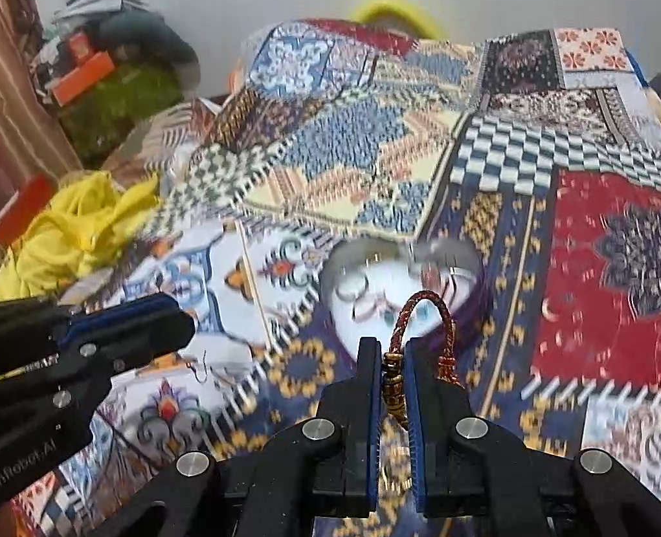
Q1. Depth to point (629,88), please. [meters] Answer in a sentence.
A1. I'd say 0.430 meters.

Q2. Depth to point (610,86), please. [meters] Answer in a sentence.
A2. I'd say 0.450 meters.

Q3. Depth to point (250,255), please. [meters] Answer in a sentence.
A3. I'd say 0.311 meters.

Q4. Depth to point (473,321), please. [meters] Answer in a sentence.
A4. I'd say 0.207 meters.

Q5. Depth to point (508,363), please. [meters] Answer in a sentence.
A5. I'd say 0.196 meters.

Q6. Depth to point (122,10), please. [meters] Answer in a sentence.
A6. I'd say 1.280 meters.

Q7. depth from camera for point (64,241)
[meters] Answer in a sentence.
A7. I'd say 0.593 meters.

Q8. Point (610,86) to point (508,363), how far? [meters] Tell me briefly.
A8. About 0.525 meters.

